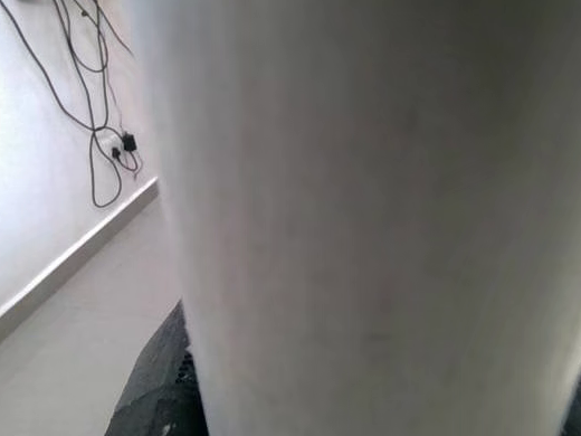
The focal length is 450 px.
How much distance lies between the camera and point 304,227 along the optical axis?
0.050 metres

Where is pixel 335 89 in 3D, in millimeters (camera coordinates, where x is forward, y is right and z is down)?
(43, 4, -12)

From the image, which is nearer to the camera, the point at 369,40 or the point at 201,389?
the point at 369,40

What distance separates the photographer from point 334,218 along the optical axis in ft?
0.159

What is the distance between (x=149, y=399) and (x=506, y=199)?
0.177 feet

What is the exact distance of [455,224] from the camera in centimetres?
4.7

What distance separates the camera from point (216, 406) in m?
0.064

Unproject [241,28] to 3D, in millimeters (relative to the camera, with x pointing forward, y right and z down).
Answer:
(43, -5, -18)

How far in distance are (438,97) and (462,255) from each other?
0.69 inches

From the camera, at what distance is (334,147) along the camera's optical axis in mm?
45

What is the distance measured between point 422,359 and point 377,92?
33 millimetres

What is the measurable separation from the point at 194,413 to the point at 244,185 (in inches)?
1.39

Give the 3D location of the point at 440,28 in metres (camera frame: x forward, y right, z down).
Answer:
(0.040, 0.014, -0.017)

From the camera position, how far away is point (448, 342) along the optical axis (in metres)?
0.054

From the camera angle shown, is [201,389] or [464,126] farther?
[201,389]

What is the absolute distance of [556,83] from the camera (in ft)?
0.137

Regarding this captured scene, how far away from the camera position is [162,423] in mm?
62

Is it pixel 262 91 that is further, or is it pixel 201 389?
pixel 201 389

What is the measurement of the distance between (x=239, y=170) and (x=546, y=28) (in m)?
0.033

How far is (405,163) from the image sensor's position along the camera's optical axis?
0.147ft
